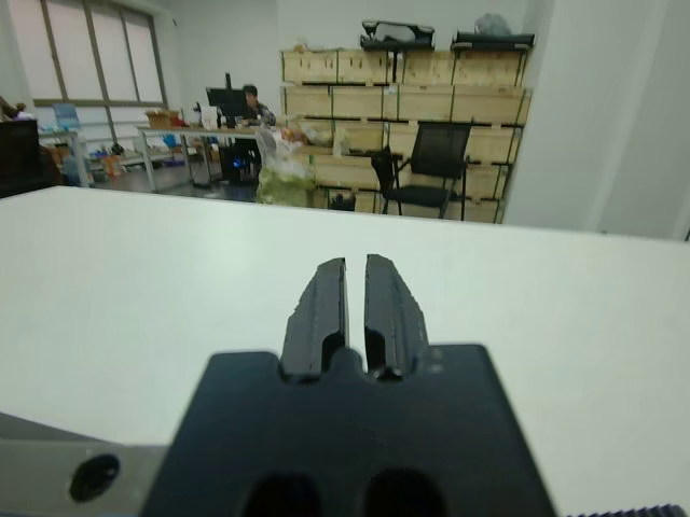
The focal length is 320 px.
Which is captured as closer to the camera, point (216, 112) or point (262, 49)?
point (216, 112)

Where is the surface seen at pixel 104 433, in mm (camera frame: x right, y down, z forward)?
(-148, 92, 184)

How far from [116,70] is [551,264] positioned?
581.8cm

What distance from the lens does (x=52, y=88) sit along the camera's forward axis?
139.81 inches

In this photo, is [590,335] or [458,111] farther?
[458,111]

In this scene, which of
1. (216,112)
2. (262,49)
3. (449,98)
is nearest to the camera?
(449,98)

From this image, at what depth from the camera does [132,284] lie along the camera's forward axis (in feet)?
1.127

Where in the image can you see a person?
(253, 102)

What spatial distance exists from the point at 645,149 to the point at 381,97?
1799 mm

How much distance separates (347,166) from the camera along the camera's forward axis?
2.578 m

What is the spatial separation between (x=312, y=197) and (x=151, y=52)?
419.3 cm

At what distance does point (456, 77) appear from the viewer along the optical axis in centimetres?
238.8

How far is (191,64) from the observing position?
433.9 cm

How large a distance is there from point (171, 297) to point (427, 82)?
8.875 feet

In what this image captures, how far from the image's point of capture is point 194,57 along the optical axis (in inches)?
168.71

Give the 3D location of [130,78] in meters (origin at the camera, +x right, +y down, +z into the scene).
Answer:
(-3.152, -2.780, 4.400)

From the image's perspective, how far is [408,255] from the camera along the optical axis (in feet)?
1.423

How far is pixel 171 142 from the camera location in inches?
158.01
